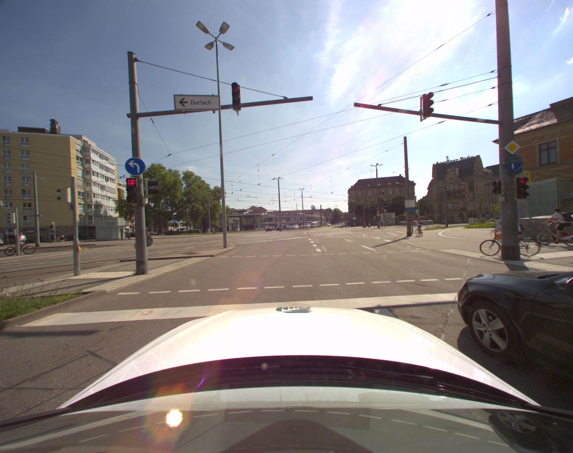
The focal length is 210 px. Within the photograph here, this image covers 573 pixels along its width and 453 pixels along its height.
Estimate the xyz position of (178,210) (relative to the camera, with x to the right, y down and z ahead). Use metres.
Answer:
(-33.07, -4.44, 63.07)

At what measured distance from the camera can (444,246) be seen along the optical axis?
13.4 metres

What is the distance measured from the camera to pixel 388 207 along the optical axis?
78201 millimetres

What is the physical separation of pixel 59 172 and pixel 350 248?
64279mm

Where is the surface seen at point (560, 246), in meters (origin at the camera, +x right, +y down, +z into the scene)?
(12.94, 0.99, 10.27)

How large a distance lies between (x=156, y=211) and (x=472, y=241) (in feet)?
213

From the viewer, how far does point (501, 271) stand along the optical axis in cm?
266

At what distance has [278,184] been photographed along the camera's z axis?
2205 inches

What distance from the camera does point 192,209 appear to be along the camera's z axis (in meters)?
65.7

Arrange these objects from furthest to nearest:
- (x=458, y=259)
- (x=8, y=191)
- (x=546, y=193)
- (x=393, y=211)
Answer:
(x=393, y=211) > (x=8, y=191) > (x=546, y=193) > (x=458, y=259)

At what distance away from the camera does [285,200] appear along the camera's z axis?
35.9m

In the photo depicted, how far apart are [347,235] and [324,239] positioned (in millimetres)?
5386

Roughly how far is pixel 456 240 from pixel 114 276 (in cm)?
1955

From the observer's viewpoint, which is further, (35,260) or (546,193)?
(546,193)

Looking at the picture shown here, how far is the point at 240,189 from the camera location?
2364 centimetres

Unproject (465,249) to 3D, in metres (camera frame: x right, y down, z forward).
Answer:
(9.51, 1.28, 11.64)

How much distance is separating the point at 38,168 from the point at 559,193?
265 feet

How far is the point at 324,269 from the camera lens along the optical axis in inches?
291

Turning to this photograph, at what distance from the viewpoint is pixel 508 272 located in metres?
2.55

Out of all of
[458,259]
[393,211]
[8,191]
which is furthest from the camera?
[393,211]

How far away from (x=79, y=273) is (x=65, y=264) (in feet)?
14.4

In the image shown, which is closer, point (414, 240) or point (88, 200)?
point (414, 240)

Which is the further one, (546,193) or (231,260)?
(546,193)
